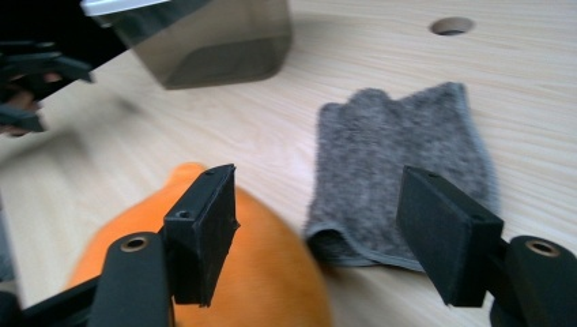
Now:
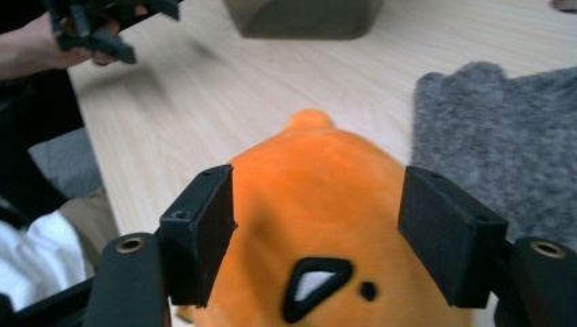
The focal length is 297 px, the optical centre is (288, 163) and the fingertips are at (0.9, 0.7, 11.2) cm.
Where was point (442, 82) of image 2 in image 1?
[338, 111]
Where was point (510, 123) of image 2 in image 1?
[390, 143]
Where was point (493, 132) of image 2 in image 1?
[376, 154]
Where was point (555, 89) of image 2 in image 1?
[430, 105]
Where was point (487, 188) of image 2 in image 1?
[373, 209]
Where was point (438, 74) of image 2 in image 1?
[335, 104]
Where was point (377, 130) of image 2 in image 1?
[286, 164]
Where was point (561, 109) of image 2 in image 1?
[436, 122]
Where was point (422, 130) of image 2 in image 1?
[322, 159]
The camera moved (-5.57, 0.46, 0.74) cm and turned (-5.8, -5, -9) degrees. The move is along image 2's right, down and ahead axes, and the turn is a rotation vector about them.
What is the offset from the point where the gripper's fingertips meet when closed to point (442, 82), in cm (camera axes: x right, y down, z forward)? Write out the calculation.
Match in image 1: (338, 111)
Lens distortion: small
Without the rotation = (338, 111) rotated by (5.8, 5, 9) degrees = (377, 89)
Parallax in x = 377 - 442 = -65 px
Pixels from centre = 377 - 288 = 89 px
Depth = (focal length * move right - pixels from centre * move ahead) / parallax = (297 * (-5.57) - 89 * 0.74) / (-65) = (-1654.29 - 65.86) / (-65) = -1720.15 / (-65) = 26.5 cm
Right of the camera: about 13.9 cm
Down from the camera: about -7.3 cm
From the fingertips = (right, down, depth) - fingertips = (13.9, -7.3, 26.5) - (0.9, 0.7, 11.2) = (13.0, -8.0, 15.3) cm
Is that point where the fingertips would close? no
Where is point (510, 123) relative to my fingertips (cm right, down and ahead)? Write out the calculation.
Match in image 1: (390, 143)
Lens distortion: small
Without the rotation = (390, 143) rotated by (5.8, 5, 9) degrees = (425, 130)
Parallax in x = 425 - 510 = -85 px
Pixels from centre = 425 - 288 = 137 px
Depth = (focal length * move right - pixels from centre * move ahead) / parallax = (297 * (-5.57) - 137 * 0.74) / (-85) = (-1654.29 - 101.38) / (-85) = -1755.67 / (-85) = 20.7 cm
Right of the camera: about 15.7 cm
Down from the camera: about -2.8 cm
From the fingertips = (right, down, depth) - fingertips = (15.7, -2.8, 20.7) - (0.9, 0.7, 11.2) = (14.8, -3.5, 9.5) cm
Is that point where the fingertips would close? no
